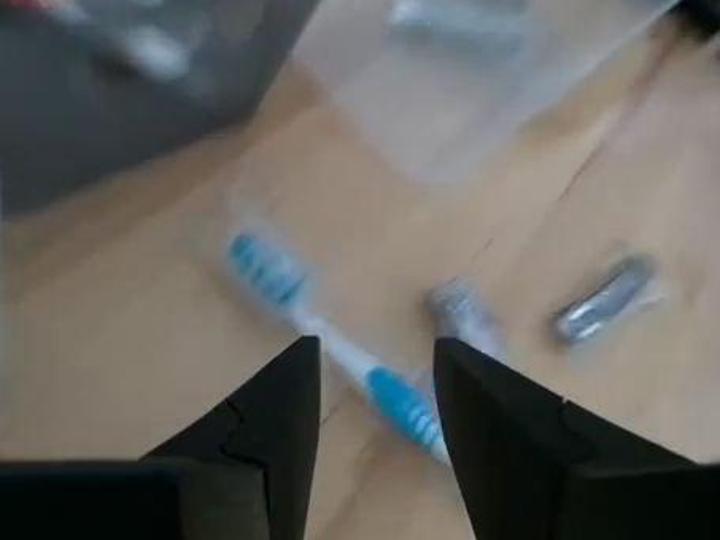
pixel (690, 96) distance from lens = 14 inches
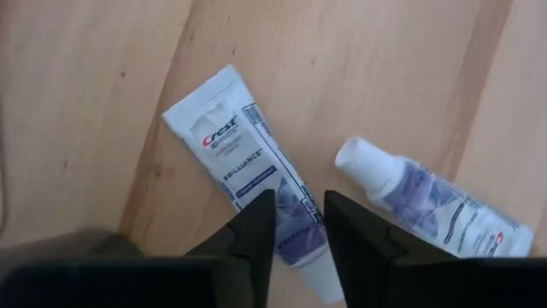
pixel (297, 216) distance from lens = 4 inches
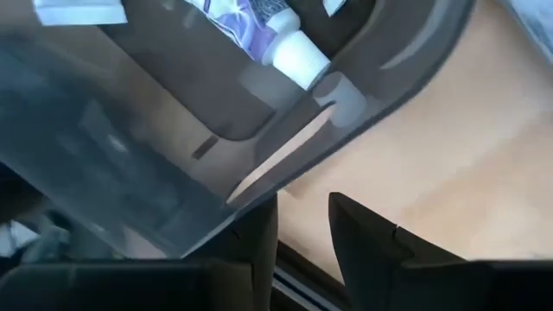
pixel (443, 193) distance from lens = 5 inches
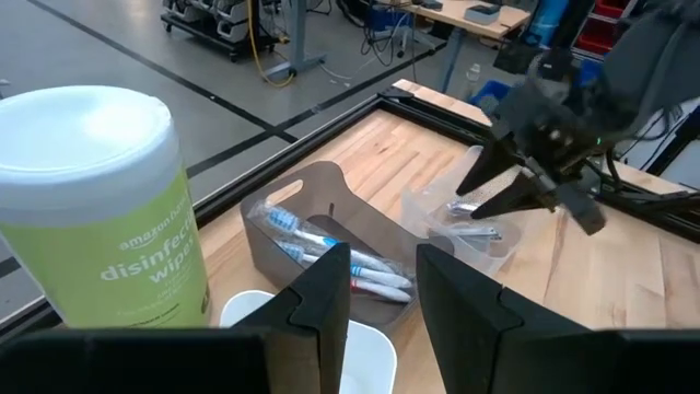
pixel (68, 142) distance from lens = 7 inches
